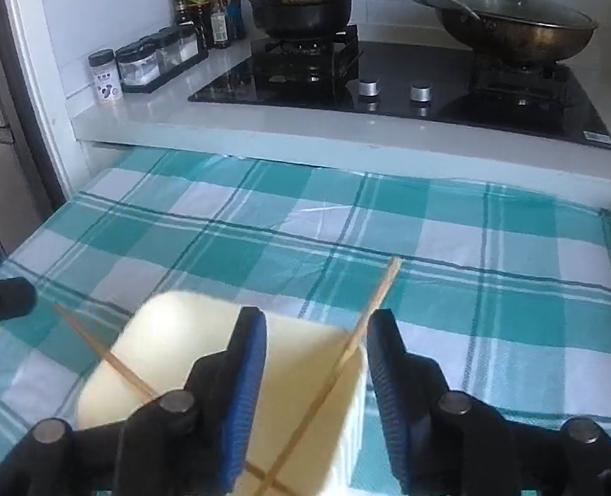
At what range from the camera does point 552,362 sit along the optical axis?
1.161 ft

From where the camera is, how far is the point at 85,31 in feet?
2.379

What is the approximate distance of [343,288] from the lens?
457 mm

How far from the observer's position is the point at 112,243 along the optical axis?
542 millimetres

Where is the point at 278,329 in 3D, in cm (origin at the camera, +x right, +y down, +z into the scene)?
(-1.8, 5.4, 28.2)

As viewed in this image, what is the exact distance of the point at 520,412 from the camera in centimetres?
32.3

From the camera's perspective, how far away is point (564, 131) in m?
0.570

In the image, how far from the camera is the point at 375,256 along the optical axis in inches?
19.23

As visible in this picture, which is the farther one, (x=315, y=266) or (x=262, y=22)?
(x=262, y=22)

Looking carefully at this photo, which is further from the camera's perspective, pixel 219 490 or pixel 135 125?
pixel 135 125

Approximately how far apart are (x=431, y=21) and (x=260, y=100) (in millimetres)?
537

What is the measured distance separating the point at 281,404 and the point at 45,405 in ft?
0.856

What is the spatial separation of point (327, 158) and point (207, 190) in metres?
0.182

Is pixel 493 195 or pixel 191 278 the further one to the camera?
pixel 493 195

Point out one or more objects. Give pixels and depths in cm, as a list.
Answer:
- teal checked cloth (498, 253): 47.3 cm
- stove (392, 91): 70.4 cm
- wok (519, 21): 53.5 cm
- orange-lidded pot (303, 0): 69.5 cm
- cream plastic bin (181, 345): 29.6 cm

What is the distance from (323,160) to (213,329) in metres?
0.387

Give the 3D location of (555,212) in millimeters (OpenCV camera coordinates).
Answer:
(333, -40, 509)

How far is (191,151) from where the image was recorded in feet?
2.293
